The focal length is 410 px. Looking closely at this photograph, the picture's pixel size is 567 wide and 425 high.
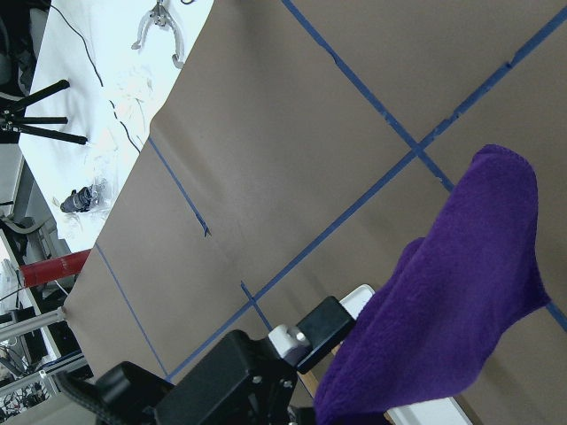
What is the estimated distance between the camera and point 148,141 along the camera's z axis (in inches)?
33.47

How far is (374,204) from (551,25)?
27.0 centimetres

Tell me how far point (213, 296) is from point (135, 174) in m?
0.33

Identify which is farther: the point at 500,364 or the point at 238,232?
the point at 238,232

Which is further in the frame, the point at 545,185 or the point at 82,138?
the point at 82,138

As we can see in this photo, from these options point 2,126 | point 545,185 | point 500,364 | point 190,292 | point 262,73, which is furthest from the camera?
point 2,126

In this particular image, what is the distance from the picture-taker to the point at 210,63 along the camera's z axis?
27.28 inches

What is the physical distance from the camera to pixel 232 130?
0.69m

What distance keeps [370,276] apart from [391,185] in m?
0.14

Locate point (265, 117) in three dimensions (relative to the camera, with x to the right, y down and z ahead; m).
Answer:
(-0.030, -0.147, 0.641)

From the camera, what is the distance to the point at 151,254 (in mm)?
931

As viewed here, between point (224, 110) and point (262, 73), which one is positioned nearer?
point (262, 73)

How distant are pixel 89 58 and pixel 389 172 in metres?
0.97

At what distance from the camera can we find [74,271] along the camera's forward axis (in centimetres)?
127.2

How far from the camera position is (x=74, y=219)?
4.457 ft

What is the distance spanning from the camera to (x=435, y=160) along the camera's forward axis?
489 millimetres

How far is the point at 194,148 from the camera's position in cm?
76.3

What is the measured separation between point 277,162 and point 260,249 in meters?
0.16

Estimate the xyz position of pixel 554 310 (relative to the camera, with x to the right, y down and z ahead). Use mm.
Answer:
(290, 107, 439)

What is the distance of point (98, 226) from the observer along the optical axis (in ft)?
4.11

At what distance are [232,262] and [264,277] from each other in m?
0.08

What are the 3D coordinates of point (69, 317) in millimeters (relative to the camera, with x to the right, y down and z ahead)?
(-691, 342, 1314)

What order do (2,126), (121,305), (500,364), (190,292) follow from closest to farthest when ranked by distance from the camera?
(500,364)
(190,292)
(121,305)
(2,126)
